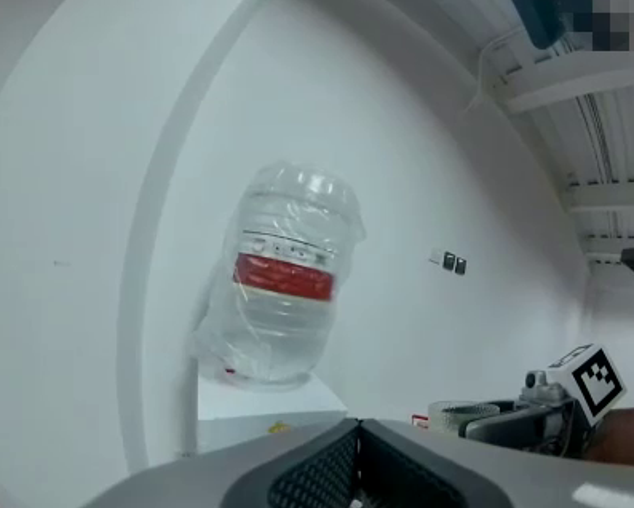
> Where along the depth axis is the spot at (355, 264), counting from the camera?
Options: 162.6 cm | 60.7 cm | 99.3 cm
99.3 cm
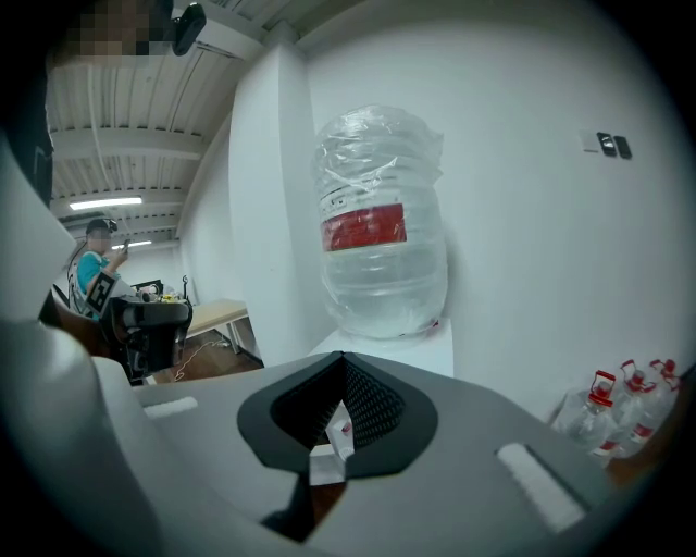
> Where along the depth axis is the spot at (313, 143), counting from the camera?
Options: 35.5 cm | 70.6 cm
70.6 cm
